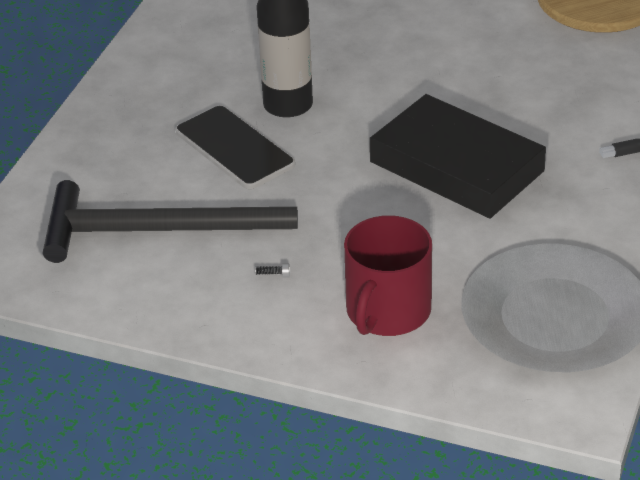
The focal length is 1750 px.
which farther the surface at (142, 405) vs the phone at (235, 147): The surface at (142, 405)
range to the plate at (554, 307): 1.81 m
the box at (458, 155) camera range: 1.96 m
distance between the surface at (142, 405) and the plug at (621, 148): 1.22 m
depth reading for the plug at (621, 148): 2.00 m
line length the plate at (554, 307) to the box at (458, 155): 0.24 m
the surface at (614, 9) ↔ the phone at (235, 147) distance: 0.53 m
the surface at (399, 292) z-depth: 1.76 m
